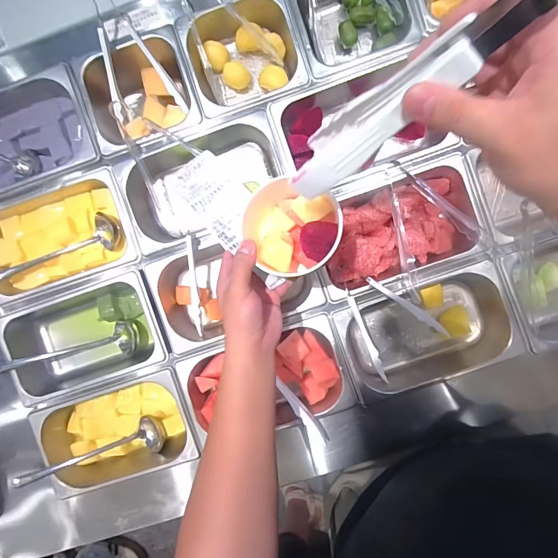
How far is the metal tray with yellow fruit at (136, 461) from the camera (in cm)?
57.3
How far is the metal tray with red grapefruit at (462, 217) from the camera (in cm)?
52.8
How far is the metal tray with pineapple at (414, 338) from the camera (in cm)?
54.4
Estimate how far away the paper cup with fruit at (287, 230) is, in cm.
39.0
